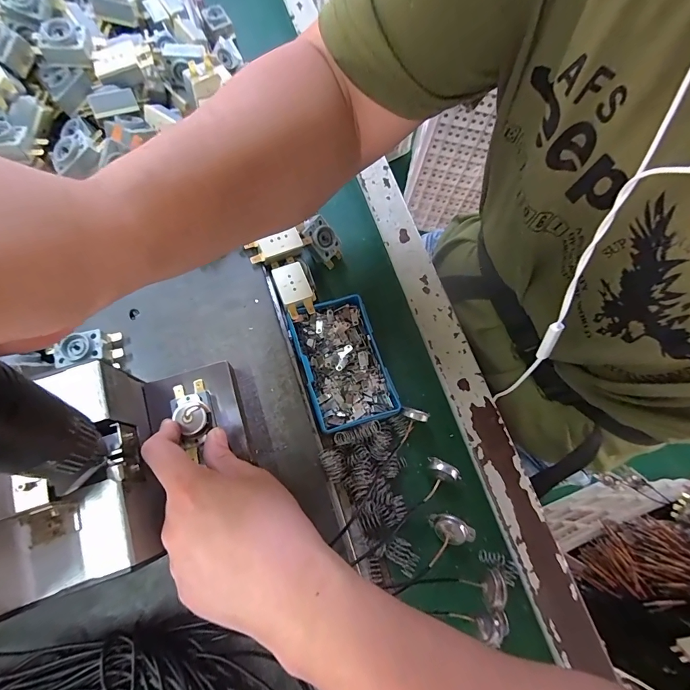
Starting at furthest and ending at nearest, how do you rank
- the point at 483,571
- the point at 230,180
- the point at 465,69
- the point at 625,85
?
the point at 483,571
the point at 465,69
the point at 625,85
the point at 230,180

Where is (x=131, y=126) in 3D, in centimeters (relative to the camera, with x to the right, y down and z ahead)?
(-18.6, -18.8, 32.6)

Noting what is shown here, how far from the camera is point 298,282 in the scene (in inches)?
13.25

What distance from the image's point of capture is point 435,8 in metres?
0.21

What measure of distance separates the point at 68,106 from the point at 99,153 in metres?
0.07

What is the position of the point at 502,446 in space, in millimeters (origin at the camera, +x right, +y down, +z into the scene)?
(138, 92, 337)

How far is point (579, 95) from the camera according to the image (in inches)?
8.24

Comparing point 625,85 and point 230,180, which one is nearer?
point 230,180

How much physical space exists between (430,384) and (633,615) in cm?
65.6

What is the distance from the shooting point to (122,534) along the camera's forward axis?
19.5 centimetres

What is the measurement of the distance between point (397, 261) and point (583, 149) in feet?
0.61

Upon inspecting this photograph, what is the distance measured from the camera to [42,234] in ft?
0.30

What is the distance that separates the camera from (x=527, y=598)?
0.29m

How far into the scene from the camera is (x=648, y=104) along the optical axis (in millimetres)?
192

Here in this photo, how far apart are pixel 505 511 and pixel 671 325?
0.19 meters

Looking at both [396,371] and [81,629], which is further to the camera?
[396,371]

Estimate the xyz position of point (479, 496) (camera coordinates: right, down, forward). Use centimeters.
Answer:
(11.2, 12.9, 31.7)

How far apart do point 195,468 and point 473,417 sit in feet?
0.80

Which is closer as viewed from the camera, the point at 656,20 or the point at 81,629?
the point at 656,20

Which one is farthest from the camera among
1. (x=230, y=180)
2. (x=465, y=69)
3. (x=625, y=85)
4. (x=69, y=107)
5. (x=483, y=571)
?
(x=69, y=107)

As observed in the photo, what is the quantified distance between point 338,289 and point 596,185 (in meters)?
0.23

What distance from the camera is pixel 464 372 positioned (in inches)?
14.11

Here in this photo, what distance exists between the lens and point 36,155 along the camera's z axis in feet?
1.02
